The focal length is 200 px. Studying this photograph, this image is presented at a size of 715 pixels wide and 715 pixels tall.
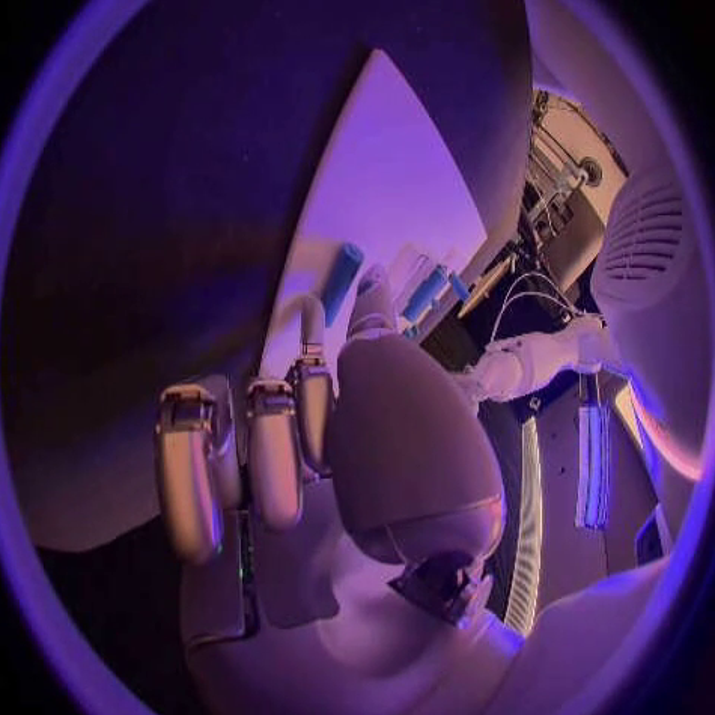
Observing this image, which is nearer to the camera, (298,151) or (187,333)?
(298,151)

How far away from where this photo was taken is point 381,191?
0.321 ft

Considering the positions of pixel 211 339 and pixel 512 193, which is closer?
pixel 211 339

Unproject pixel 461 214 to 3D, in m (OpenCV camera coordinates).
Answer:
(0.110, -0.120, 0.177)

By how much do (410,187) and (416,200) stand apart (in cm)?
1.5

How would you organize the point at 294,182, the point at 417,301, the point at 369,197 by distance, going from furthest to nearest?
1. the point at 417,301
2. the point at 369,197
3. the point at 294,182

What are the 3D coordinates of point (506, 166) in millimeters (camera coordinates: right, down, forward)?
(175, -178, 158)

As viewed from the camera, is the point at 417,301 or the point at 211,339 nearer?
the point at 211,339

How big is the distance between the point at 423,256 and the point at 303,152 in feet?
0.424

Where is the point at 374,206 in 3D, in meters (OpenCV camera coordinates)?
(0.010, -0.069, 0.104)

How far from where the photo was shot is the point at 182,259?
0.195ft

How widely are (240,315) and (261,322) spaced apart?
0.017 m

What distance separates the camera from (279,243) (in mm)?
88

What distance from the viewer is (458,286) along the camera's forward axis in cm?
28.3

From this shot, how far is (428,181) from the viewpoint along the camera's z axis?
0.111 m

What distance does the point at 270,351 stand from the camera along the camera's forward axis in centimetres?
14.2

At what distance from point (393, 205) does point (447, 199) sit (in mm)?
68

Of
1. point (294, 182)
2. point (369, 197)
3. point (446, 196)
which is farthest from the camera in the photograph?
point (446, 196)

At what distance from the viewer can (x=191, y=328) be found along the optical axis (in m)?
0.084

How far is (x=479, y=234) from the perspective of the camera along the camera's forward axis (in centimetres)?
26.8

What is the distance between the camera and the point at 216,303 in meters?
0.086

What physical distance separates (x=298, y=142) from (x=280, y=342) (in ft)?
0.351

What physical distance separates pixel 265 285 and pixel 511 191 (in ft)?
1.204
